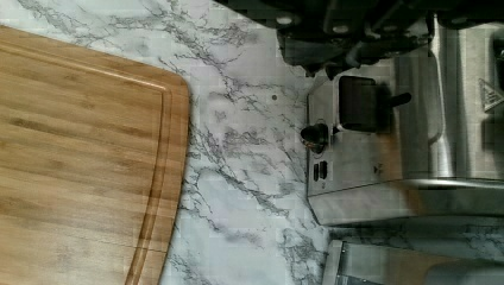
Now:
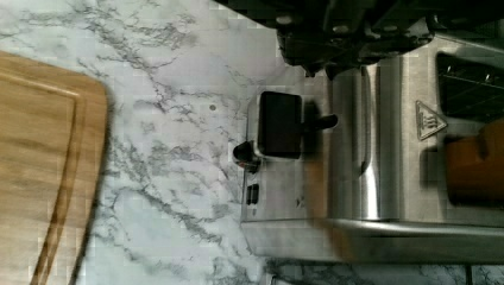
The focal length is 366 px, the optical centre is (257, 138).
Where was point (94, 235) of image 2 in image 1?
[182, 208]
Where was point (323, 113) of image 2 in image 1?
[392, 93]
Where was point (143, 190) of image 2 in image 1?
[220, 170]
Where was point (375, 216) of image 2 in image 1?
[449, 175]
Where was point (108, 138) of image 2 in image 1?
[189, 125]
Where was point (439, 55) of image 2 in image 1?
[494, 40]
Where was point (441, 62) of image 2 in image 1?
[496, 46]
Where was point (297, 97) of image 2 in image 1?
[371, 79]
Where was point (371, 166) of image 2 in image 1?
[443, 134]
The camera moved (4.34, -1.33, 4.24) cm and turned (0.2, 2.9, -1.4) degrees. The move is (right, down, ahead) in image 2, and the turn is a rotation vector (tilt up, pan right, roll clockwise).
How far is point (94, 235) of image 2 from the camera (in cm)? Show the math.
Match in image 1: (182, 208)
Lens distortion: small
Corrected for the turn = (182, 208) rotated by (-0.2, -2.9, 1.4) degrees = (161, 208)
Parallax in x = 161 - 94 = 67 px
Pixels from centre = 161 - 257 = -96 px
Depth = (focal length · move right - pixels from centre · move ahead) / parallax = (366 · 4.34 - (-96) · 4.24) / 67 = (1588.44 - (-407.04)) / 67 = 1995.48 / 67 = 29.8 cm
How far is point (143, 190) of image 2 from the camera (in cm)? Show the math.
Match in image 1: (220, 170)
Lens distortion: small
Corrected for the turn = (220, 170) rotated by (-0.2, -2.9, 1.4) degrees = (200, 170)
Parallax in x = 200 - 143 = 57 px
Pixels from centre = 200 - 257 = -57 px
Depth = (focal length · move right - pixels from centre · move ahead) / parallax = (366 · 4.34 - (-57) · 4.24) / 57 = (1588.44 - (-241.68)) / 57 = 1830.12 / 57 = 32.1 cm
